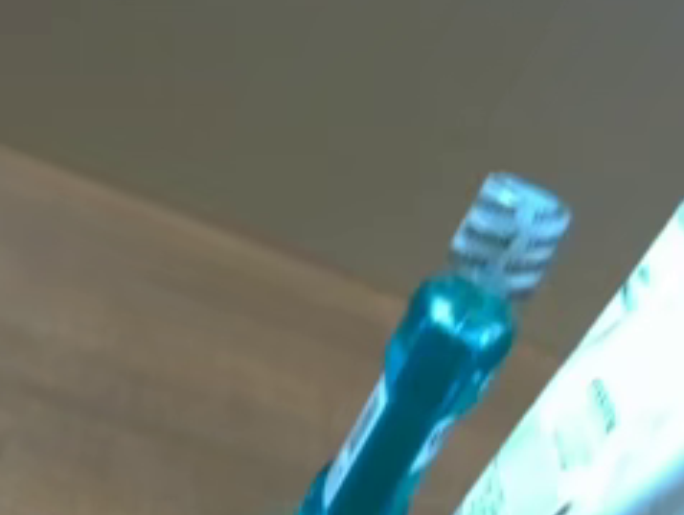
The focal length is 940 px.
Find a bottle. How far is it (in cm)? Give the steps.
Pixel: (449, 346)
Endpoints: (384, 374), (462, 416)
Apparent span = √((462 − 384)² + (416 − 374)²) = 89 px
Actual span ≈ 3.0 cm
Distance = focal length × actual span / apparent span = 940 × 3.0 / 89 = 31.7 cm
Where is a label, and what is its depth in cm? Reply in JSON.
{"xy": [380, 395], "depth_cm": 33.3}
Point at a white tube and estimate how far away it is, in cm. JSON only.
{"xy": [659, 404], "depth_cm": 18.4}
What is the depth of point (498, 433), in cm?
53.2
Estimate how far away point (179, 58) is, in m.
0.59
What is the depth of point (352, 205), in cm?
62.2
